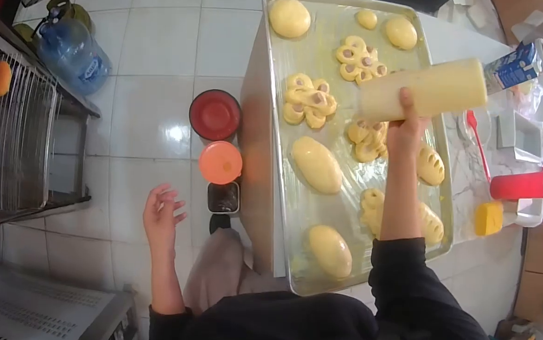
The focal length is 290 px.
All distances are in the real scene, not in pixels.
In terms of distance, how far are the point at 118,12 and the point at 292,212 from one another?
4.512ft

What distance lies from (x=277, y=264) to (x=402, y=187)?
252 millimetres

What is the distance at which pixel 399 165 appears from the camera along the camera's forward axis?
1.284ft

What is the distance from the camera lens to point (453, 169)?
584 millimetres

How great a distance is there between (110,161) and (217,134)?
529 millimetres

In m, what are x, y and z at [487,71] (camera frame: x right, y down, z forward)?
(0.607, -0.249, 0.588)

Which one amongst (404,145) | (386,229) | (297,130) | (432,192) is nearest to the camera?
(404,145)

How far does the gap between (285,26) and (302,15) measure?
0.145 ft

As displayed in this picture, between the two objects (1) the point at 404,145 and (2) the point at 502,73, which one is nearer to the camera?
(1) the point at 404,145

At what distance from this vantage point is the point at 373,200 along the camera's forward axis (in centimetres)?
52.3

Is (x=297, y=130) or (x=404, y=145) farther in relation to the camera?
(x=297, y=130)

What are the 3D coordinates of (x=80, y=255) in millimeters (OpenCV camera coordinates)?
(-899, 439, 1095)

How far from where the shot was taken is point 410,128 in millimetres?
363

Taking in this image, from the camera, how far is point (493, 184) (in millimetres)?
618

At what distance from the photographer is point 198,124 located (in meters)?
1.110

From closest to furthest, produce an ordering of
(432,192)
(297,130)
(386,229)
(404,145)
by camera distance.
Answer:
(404,145)
(386,229)
(297,130)
(432,192)

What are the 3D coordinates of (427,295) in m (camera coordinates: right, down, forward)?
(0.195, 0.164, 0.296)

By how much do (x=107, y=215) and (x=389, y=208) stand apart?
3.873 feet

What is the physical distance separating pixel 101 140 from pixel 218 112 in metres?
0.579

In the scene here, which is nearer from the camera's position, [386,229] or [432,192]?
[386,229]

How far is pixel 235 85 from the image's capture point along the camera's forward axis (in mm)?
1302

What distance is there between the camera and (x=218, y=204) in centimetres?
116.5

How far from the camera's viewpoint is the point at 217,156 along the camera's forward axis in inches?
38.07
